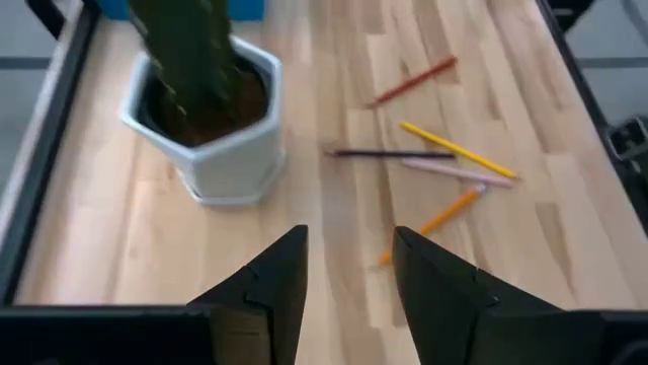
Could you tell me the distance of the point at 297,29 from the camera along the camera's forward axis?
0.518 metres

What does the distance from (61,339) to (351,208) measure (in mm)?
372

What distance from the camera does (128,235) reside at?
370mm

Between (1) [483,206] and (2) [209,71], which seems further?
(1) [483,206]

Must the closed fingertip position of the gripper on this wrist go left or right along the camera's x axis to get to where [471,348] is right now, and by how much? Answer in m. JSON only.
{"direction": "right", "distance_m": 0.018}

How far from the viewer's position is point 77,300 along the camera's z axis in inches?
13.37

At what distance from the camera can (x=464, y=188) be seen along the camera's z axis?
0.424 metres

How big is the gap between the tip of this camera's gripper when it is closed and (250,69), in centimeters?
26.2

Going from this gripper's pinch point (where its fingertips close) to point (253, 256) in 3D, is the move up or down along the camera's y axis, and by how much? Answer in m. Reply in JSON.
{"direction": "down", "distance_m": 0.061}

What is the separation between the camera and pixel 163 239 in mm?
371

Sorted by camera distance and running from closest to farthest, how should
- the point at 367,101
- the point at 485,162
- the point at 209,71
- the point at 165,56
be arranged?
1. the point at 165,56
2. the point at 209,71
3. the point at 485,162
4. the point at 367,101

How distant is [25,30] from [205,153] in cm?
202.0

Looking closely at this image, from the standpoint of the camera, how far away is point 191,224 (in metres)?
0.380

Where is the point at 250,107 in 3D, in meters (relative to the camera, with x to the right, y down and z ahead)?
(-0.071, -0.072, 0.306)

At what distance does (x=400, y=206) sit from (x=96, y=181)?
372 millimetres

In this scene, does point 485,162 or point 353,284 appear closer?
point 353,284

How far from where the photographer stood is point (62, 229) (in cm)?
36.8

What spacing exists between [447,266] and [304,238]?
4.0 cm

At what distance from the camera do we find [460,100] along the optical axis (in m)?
0.481

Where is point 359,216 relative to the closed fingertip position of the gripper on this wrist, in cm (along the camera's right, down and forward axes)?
(3.1, 1.9, 29.0)

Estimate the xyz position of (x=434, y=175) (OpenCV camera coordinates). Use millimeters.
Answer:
(142, -12, 429)

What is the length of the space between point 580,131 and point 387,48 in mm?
310

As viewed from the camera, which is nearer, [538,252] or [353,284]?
[353,284]

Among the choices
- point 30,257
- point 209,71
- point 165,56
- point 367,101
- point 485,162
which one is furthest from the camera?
point 367,101

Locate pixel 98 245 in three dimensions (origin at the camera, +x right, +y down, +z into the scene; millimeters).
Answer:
(-255, 68, 363)

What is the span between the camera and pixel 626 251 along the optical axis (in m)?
0.403

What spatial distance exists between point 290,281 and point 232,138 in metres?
0.219
